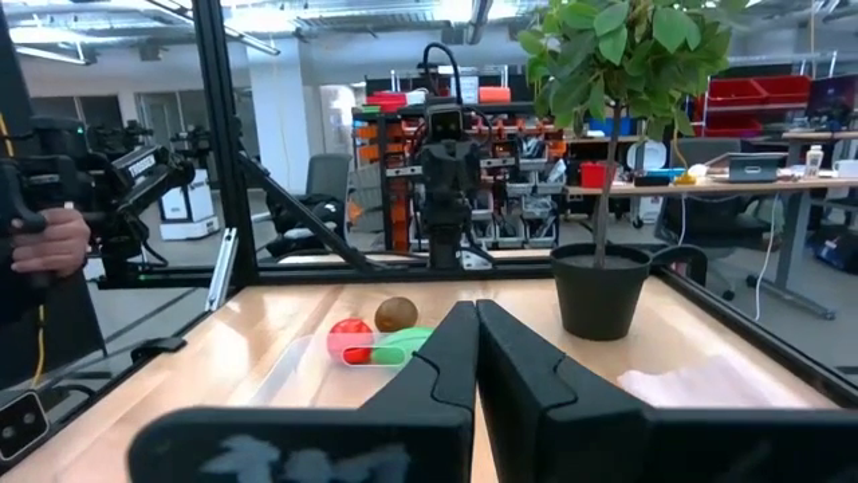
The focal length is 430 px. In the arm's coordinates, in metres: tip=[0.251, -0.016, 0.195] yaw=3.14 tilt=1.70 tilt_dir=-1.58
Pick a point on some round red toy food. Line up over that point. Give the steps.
Round red toy food: at (350, 336)
Where the gripper would land: below the image
Offset right in the image ≈ -0.106 m
Offset up in the image ≈ 0.341 m
Image right, in the arm's axes = (cos(yaw), sin(yaw)) = (cos(3.14), sin(3.14)) = (-1.000, 0.002)
Image up, in the arm's axes = (-sin(yaw), cos(yaw)) = (-0.002, -1.000)
Move = offset right × image right + offset up × image up = -0.106 × (-1.000, 0.002) + 0.341 × (-0.002, -1.000) = (0.105, -0.341) m
Target = tip + move = (0.251, -0.016) + (0.105, -0.341) = (0.356, -0.357) m
Length of the move = √(0.105² + (-0.341)²) = 0.357 m
Lined up before the move (within 0.02 m)? 0.357 ≥ 0.02, so no
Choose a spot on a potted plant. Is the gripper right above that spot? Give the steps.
Potted plant: at (626, 55)
Where the gripper would land: below the image
Offset right in the image ≈ 0.169 m
Offset up in the image ≈ 0.309 m
Image right, in the arm's axes = (cos(yaw), sin(yaw)) = (cos(3.14), sin(3.14)) = (-1.000, 0.002)
Image up, in the arm's axes = (-sin(yaw), cos(yaw)) = (-0.002, -1.000)
Move = offset right × image right + offset up × image up = 0.169 × (-1.000, 0.002) + 0.309 × (-0.002, -1.000) = (-0.170, -0.309) m
Target = tip + move = (0.251, -0.016) + (-0.170, -0.309) = (0.081, -0.325) m
Length of the move = √((-0.170)² + (-0.309)²) = 0.353 m
Lined up (within 0.02 m)? 0.353 ≥ 0.02, so no
